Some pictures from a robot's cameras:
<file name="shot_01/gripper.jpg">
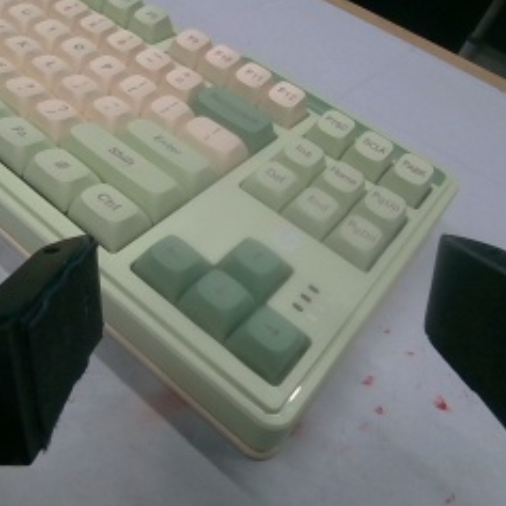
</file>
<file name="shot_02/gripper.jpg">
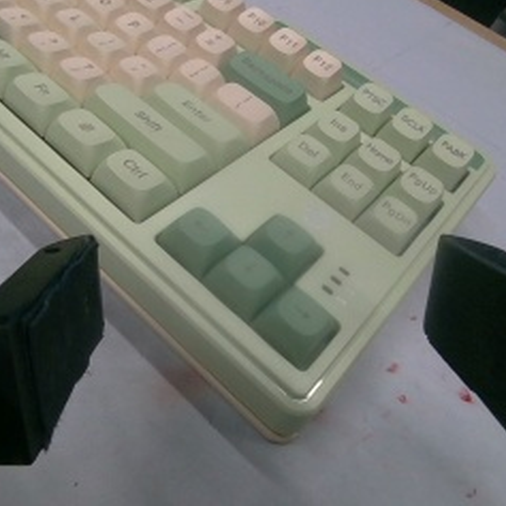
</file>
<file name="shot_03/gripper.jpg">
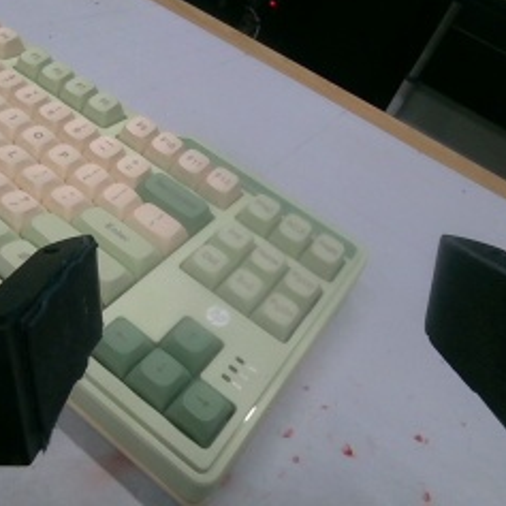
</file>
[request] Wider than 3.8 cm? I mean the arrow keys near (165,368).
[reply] No.
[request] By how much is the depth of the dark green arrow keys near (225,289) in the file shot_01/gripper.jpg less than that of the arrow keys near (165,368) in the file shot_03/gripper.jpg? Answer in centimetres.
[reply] 2.9 cm.
